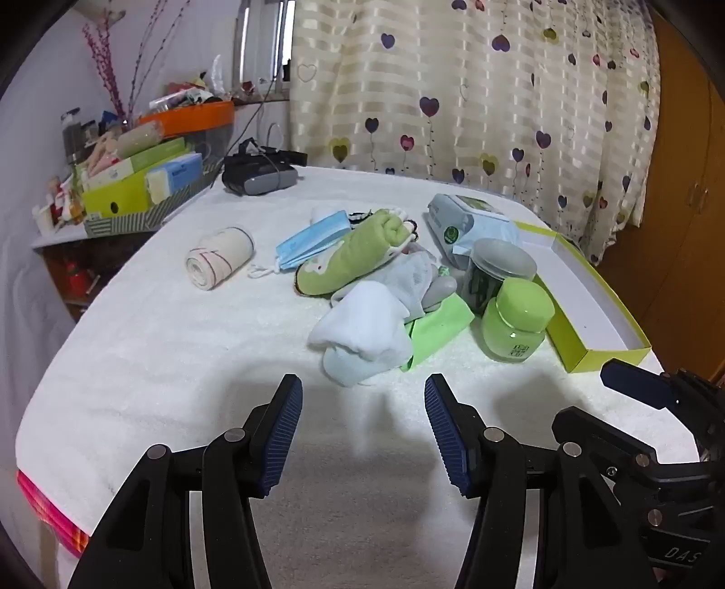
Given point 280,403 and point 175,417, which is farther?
point 175,417

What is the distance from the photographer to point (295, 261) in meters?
0.28

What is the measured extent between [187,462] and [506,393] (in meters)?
0.21

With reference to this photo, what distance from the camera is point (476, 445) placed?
2.83 inches

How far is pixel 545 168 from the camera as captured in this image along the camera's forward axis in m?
0.75

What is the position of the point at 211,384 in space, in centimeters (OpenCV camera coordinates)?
(-11.0, 5.6, 17.7)

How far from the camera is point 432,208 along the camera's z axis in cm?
39.1

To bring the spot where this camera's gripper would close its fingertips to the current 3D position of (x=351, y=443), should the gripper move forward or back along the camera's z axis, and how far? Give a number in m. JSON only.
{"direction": "forward", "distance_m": 0.028}

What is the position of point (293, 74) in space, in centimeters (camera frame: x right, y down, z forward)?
(-16.5, -56.7, 48.7)

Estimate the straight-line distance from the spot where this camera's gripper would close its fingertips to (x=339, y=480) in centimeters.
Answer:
6.7

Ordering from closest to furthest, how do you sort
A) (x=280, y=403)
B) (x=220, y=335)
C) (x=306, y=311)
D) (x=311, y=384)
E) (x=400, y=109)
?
(x=280, y=403) < (x=311, y=384) < (x=220, y=335) < (x=306, y=311) < (x=400, y=109)

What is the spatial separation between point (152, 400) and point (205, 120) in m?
0.74

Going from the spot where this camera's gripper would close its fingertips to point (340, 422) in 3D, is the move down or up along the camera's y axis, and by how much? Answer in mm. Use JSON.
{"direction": "down", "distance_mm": 39}

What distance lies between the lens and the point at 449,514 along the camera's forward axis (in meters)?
0.12

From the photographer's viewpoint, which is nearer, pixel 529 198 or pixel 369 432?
pixel 369 432

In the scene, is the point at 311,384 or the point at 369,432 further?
the point at 311,384

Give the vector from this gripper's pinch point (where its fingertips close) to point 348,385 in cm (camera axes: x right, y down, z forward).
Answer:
(-0.9, 2.0, 5.9)

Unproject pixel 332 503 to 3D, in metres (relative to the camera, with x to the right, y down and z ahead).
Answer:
(-0.016, 0.110, 0.128)

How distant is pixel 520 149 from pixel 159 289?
95.4cm

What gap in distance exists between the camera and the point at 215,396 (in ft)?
0.56

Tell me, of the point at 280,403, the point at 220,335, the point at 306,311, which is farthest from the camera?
the point at 306,311

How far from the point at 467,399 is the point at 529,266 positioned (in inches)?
5.69

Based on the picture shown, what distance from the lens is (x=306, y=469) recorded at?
0.14 meters

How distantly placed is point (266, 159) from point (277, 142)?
1.210ft

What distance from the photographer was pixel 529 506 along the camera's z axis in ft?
0.40

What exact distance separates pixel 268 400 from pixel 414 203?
1.400 feet

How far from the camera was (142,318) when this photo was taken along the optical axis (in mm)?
214
